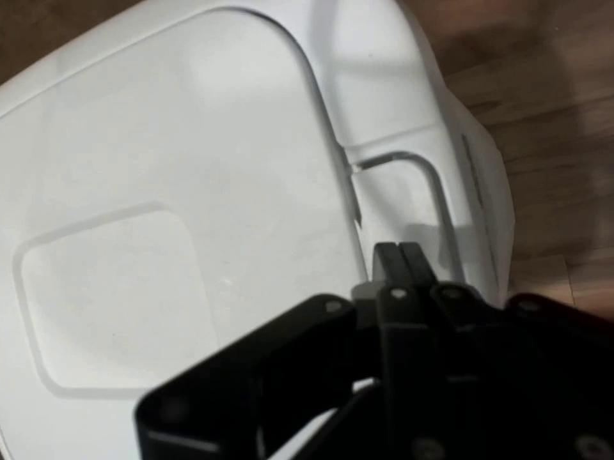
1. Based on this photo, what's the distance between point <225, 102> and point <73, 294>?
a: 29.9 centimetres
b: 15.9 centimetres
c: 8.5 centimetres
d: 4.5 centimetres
b
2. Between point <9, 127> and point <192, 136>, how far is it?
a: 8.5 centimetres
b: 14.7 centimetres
b
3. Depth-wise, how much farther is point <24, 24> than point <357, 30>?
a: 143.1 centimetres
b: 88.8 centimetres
b
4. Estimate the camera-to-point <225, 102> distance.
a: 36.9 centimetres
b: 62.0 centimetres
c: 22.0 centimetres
c
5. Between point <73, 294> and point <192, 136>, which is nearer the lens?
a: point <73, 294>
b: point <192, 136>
b
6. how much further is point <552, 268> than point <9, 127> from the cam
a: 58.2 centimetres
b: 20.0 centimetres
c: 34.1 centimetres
c
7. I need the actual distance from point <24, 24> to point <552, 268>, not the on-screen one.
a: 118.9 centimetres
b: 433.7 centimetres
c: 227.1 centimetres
a
